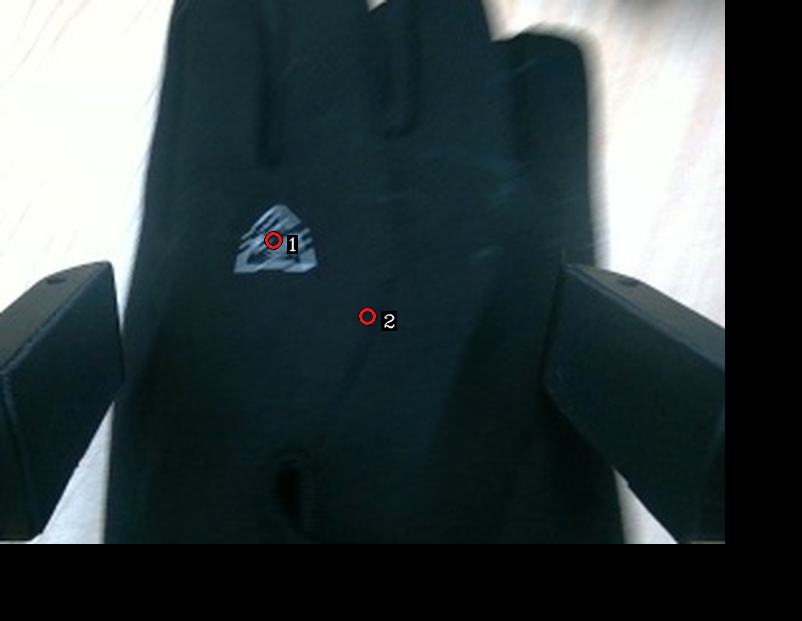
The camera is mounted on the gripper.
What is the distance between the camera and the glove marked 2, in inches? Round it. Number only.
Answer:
5
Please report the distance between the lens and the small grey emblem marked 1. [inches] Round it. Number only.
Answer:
5
